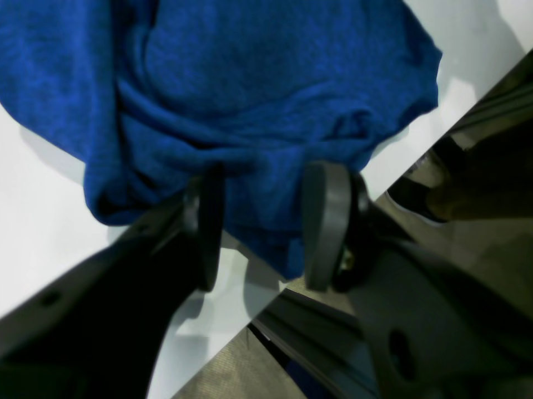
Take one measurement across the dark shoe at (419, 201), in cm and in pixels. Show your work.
True size ~ 11.4 cm
Edges: (413, 213), (427, 186)
Size in the image = sqrt((427 - 413)**2 + (213 - 186)**2) = 30 px
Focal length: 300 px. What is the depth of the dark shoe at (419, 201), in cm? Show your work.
Depth = focal length * true size / size in the image = 300 * 11.4 / 30 = 114.0 cm
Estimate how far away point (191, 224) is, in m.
0.083
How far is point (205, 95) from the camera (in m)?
0.148
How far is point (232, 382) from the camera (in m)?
0.889
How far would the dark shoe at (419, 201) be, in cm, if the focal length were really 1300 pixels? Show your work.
Depth = focal length * true size / size in the image = 1300 * 11.4 / 30 = 494.0 cm
